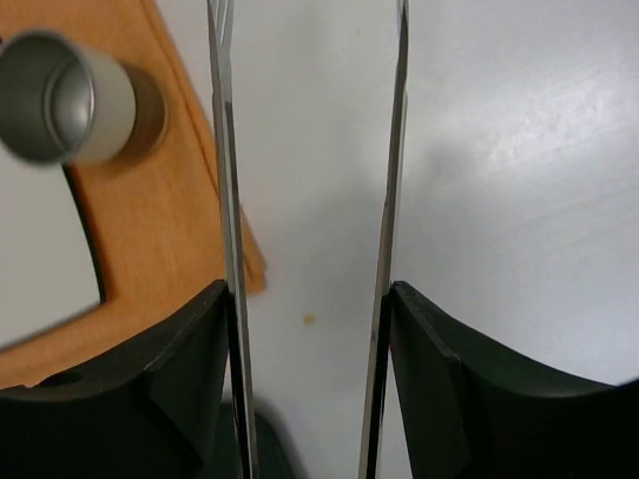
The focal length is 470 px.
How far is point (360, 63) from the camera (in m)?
0.295
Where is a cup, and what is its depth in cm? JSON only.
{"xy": [61, 105], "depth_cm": 30.9}
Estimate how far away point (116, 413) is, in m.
0.062
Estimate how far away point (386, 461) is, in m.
0.317
